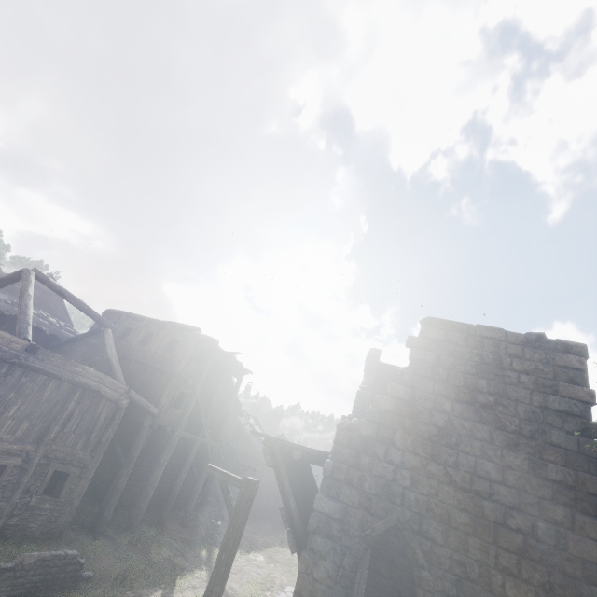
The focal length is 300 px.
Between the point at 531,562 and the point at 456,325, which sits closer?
the point at 531,562

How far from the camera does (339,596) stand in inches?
264

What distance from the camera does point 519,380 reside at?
26.8 feet

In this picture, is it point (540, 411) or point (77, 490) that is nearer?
point (540, 411)

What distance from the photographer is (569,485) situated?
22.5 ft

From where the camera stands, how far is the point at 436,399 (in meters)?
8.35

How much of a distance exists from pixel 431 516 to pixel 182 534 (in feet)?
57.7

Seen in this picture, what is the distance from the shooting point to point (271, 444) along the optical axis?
29.3 ft

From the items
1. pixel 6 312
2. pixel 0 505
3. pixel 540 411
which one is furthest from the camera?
pixel 6 312

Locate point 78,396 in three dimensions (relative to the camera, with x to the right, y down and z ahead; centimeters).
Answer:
(-894, 401, 1215)

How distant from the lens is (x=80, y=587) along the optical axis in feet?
31.1

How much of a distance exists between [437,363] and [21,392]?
1406cm

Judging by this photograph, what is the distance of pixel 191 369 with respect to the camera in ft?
61.1

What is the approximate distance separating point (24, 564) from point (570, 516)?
13873mm

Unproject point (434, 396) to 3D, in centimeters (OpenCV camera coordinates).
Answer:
(382, 277, 840)

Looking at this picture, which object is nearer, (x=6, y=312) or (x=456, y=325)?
(x=456, y=325)

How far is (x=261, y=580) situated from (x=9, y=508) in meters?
12.4

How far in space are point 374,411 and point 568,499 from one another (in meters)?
4.50

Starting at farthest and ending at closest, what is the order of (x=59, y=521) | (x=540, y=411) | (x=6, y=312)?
1. (x=6, y=312)
2. (x=59, y=521)
3. (x=540, y=411)

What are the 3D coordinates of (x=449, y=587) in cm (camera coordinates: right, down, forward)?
(325, 622, 643)

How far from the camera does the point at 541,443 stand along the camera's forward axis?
7.36 m

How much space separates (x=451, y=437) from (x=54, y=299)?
33035 millimetres

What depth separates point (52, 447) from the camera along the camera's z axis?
1151 cm
